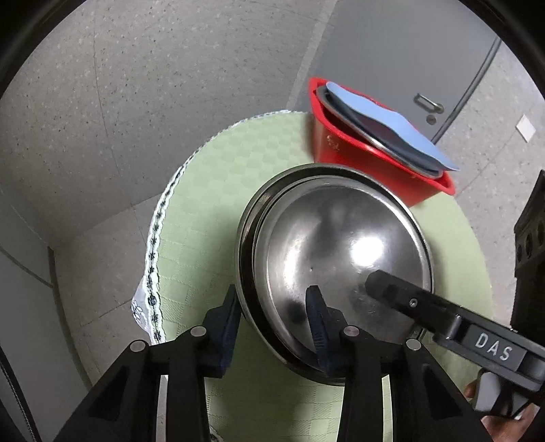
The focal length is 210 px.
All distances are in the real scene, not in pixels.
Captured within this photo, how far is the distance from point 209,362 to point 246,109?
1.40 metres

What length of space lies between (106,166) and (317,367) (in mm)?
1334

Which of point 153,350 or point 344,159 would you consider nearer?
point 153,350

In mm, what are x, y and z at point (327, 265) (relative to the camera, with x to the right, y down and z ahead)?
(37, 20, 135)

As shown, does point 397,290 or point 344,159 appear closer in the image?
point 397,290

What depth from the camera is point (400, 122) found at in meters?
0.29

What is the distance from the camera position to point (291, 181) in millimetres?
135

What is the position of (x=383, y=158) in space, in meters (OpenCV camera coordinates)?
(0.129, -0.089, 0.206)

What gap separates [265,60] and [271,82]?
0.18 m

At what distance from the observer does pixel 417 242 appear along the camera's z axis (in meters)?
0.14

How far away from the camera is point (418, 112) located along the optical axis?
0.70 meters

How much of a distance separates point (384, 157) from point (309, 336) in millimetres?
207

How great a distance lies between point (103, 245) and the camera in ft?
3.37

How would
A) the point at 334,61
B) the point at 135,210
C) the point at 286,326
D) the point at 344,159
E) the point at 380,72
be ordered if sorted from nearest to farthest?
the point at 286,326 → the point at 344,159 → the point at 380,72 → the point at 334,61 → the point at 135,210

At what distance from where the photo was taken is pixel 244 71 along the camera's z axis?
0.91 m

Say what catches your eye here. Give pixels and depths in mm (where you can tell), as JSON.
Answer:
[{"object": "grey door", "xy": [426, 68]}, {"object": "blue plate", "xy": [385, 122]}, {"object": "red tub", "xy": [368, 153], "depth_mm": 213}]

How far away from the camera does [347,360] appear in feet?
0.20

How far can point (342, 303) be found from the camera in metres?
0.13
